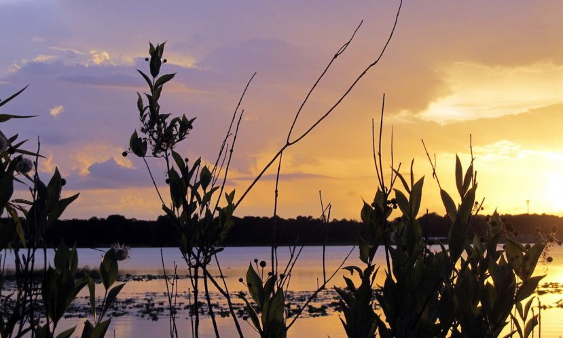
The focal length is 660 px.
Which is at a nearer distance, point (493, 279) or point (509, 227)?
point (493, 279)

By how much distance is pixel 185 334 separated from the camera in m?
20.0

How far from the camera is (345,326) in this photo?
2.17 meters

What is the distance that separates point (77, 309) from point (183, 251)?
22.7 m

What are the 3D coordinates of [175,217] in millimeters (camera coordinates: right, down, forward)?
(-443, 204, 2768)

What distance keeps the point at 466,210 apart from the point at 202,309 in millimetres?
21882

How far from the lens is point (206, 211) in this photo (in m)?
2.75

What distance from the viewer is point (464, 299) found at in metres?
2.28

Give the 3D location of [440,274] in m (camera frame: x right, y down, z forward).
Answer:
(0.50, 0.33, 2.10)

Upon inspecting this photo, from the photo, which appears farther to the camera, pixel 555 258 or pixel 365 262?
pixel 555 258

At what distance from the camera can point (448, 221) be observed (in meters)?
2.80

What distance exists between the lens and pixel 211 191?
2.82 m

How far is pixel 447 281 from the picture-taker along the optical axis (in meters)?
2.21

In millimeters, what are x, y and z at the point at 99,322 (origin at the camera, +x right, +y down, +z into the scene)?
(-547, 462, 1992)

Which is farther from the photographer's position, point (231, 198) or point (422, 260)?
point (231, 198)

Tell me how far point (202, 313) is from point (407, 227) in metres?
21.1

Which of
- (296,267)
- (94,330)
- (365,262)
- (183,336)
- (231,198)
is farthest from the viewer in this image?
(296,267)

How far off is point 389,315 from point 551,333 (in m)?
18.0

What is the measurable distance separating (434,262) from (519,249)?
1.81 ft

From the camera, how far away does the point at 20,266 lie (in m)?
2.06

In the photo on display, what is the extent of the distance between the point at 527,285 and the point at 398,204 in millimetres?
603

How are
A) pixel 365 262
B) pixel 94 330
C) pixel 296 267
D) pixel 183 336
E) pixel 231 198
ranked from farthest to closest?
1. pixel 296 267
2. pixel 183 336
3. pixel 231 198
4. pixel 365 262
5. pixel 94 330

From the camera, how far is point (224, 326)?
72.7ft
